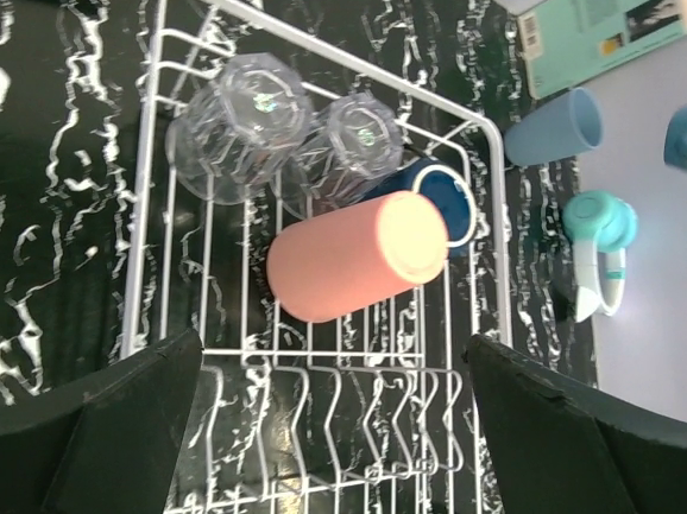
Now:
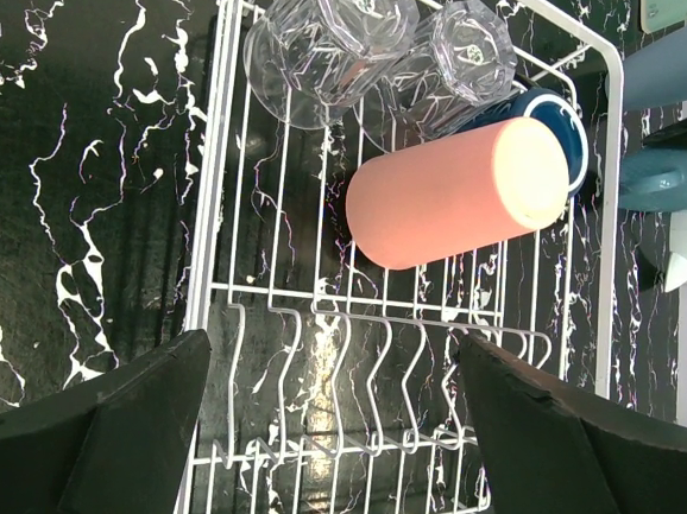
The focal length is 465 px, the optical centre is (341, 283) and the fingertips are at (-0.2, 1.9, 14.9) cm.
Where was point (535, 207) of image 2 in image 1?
[416, 265]
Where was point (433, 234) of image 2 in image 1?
[340, 291]
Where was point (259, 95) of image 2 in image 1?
[182, 177]
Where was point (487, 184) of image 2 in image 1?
[373, 248]
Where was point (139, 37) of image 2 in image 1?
[71, 133]
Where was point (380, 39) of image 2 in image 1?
[281, 131]
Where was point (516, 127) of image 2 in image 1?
[395, 199]
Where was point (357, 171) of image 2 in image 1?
[276, 237]
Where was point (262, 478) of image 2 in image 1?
out of view
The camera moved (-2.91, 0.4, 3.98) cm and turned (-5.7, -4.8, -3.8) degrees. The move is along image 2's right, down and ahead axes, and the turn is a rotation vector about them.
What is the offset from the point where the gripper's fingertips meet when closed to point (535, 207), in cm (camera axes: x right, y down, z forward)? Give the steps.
Same point in image 1: (416, 265)
Lens distortion: small
Corrected for the turn = (416, 265) rotated by (5.7, 4.8, 3.8) degrees = (460, 224)
Disparity in x = 460 − 535 = -75 px
Pixels from centre = 460 − 341 = 119 px
Depth = (focal length × move right − pixels from centre × move ahead) / disparity = (465 × (-2.91) − 119 × 3.98) / (-75) = (-1353.15 − 473.62) / (-75) = -1826.77 / (-75) = 24.4 cm
Right of the camera = (x − centre x) × depth / focal length = (535 − 341) × 24.4 / 465 = 10.2 cm
Down from the camera = (y − centre y) × depth / focal length = (207 − 283) × 24.4 / 465 = -4.0 cm
From the fingertips = (right, down, depth) − fingertips = (10.2, -4.0, 24.4) − (-0.2, 1.9, 14.9) = (10.4, -5.9, 9.5) cm
Would the fingertips close on that exact spot? no
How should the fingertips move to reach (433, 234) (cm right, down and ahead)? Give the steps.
Same point in image 1: (340, 291)
Lens distortion: small
Corrected for the turn = (340, 291) rotated by (5.7, 4.8, 3.8) degrees = (380, 246)
Disparity in x = 380 − 433 = -53 px
Pixels from centre = 380 − 341 = 39 px
Depth = (focal length × move right − pixels from centre × move ahead) / disparity = (465 × (-2.91) − 39 × 3.98) / (-53) = (-1353.15 − 155.22) / (-53) = -1508.37 / (-53) = 28.5 cm
Right of the camera = (x − centre x) × depth / focal length = (433 − 341) × 28.5 / 465 = 5.6 cm
Down from the camera = (y − centre y) × depth / focal length = (234 − 283) × 28.5 / 465 = -3.0 cm
From the fingertips = (right, down, depth) − fingertips = (5.6, -3.0, 28.5) − (-0.2, 1.9, 14.9) = (5.8, -4.9, 13.6) cm
Would the fingertips close on that exact spot? no
